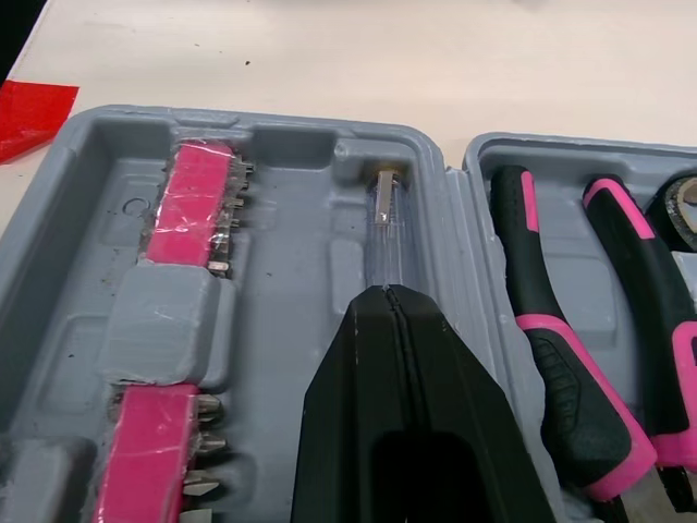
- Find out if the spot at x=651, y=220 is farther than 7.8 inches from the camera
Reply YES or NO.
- NO
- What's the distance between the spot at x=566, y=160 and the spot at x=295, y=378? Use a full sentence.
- The segment joining the spot at x=566, y=160 and the spot at x=295, y=378 has a length of 4.6 inches.
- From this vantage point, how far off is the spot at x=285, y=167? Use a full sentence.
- The photo places the spot at x=285, y=167 at a depth of 5.6 inches.
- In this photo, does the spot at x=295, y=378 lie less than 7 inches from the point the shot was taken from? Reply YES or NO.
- YES
